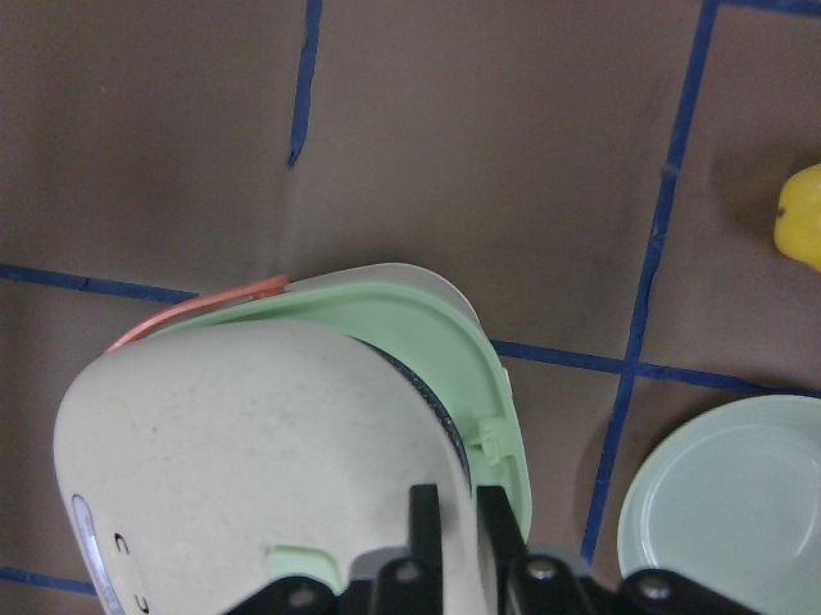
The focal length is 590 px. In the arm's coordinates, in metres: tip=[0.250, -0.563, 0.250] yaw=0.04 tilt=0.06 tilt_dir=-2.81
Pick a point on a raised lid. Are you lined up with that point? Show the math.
Raised lid: pixel (255, 437)
Where the gripper would land: (457, 498)
Error right in the picture ≈ -0.065 m
Error up in the picture ≈ 0.014 m
Picture right, in the arm's axes = (cos(yaw), sin(yaw)) = (cos(0.04), sin(0.04)) = (0.999, 0.040)
Picture up, in the arm's axes = (-sin(yaw), cos(yaw)) = (-0.040, 0.999)
Move = error right × picture right + error up × picture up = -0.065 × (0.999, 0.040) + 0.014 × (-0.040, 0.999) = (-0.065, 0.011) m
New position = tip + move = (0.250, -0.563) + (-0.065, 0.011) = (0.185, -0.552) m
Length of the move = √((-0.065)² + 0.011²) = 0.066 m
Lined up (within 0.02 m)? 0.066 ≥ 0.02, so no
